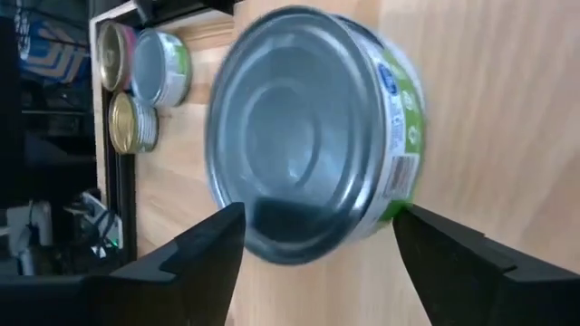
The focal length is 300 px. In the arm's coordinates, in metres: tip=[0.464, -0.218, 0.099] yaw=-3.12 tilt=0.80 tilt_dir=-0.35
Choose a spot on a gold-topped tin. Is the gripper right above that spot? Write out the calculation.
Gold-topped tin: at (133, 122)
Going straight down, the gripper lands at: (323, 213)
Gap right in the picture ≈ -0.347 m
Gap up in the picture ≈ 0.045 m
Picture right, in the arm's axes = (cos(yaw), sin(yaw)) = (cos(-3.12), sin(-3.12)) = (-1.000, -0.022)
Picture up, in the arm's axes = (-sin(yaw), cos(yaw)) = (0.022, -1.000)
Move = gap right × picture right + gap up × picture up = -0.347 × (-1.000, -0.022) + 0.045 × (0.022, -1.000) = (0.348, -0.037) m
Target = tip + move = (0.464, -0.218) + (0.348, -0.037) = (0.812, -0.255) m
Distance to move = √(0.348² + (-0.037)²) = 0.350 m
Lined up (within 0.02 m)? 0.350 ≥ 0.02, so no
